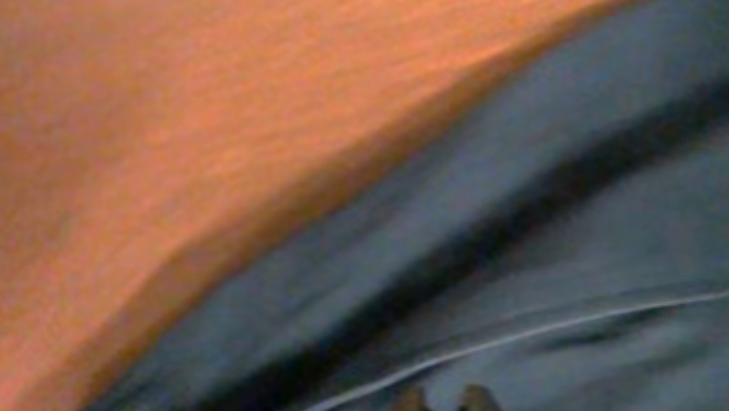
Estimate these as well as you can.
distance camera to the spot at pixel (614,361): 7.7 inches.
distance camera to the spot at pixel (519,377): 7.8 inches.
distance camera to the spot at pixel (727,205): 7.7 inches.
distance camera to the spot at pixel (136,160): 10.5 inches.
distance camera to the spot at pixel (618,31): 8.9 inches.
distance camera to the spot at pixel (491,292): 8.0 inches.
